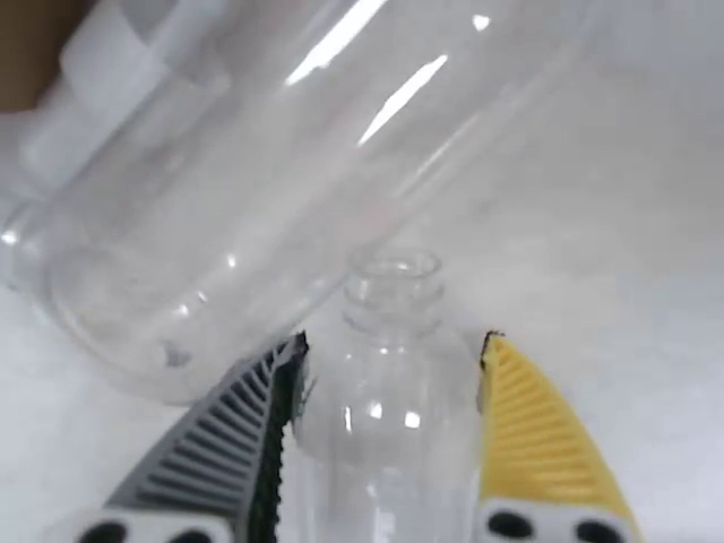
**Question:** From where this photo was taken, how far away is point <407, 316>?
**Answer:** 4.7 inches

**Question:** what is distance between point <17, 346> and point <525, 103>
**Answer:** 5.7 inches

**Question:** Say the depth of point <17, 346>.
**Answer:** 5.5 inches

